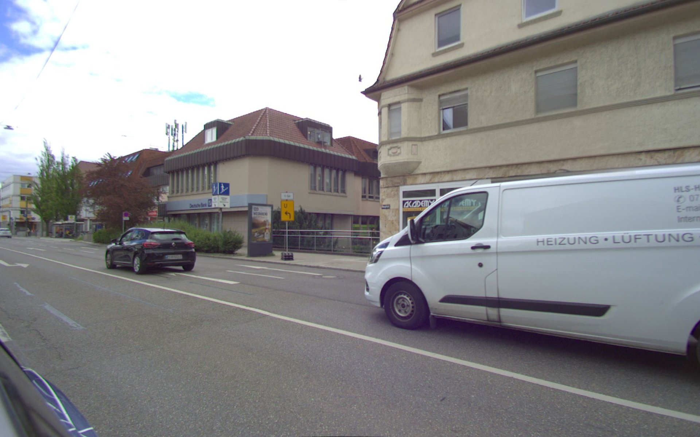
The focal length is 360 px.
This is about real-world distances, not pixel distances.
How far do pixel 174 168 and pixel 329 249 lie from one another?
19.9m

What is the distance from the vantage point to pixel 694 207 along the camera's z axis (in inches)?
125

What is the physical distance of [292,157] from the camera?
29.4m

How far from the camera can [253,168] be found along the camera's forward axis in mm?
27811

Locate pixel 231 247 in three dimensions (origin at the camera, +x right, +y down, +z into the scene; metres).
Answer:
(-5.73, 1.47, 18.49)

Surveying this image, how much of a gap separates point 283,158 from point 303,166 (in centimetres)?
259

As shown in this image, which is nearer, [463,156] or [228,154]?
[463,156]

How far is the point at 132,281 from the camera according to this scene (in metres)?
9.86

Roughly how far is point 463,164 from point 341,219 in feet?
74.8

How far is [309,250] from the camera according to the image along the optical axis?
915 inches

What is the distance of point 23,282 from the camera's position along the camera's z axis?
10.1 m

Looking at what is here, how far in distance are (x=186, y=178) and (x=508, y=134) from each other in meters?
30.3

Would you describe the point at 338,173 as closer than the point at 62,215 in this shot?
Yes

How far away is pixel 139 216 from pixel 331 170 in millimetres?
17271

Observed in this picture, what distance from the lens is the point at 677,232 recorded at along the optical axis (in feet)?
10.5

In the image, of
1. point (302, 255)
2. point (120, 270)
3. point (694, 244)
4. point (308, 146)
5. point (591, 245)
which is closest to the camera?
point (694, 244)

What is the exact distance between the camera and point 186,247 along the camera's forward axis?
1067 centimetres

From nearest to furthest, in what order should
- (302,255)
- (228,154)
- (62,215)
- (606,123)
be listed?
(606,123) < (302,255) < (228,154) < (62,215)

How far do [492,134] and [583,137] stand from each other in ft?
8.83

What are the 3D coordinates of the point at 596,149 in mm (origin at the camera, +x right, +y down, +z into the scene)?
(7341, -1914, 10595)

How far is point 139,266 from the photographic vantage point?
425 inches

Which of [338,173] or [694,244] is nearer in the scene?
[694,244]

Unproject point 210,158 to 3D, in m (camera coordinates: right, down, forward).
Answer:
(-11.41, -4.87, 30.92)
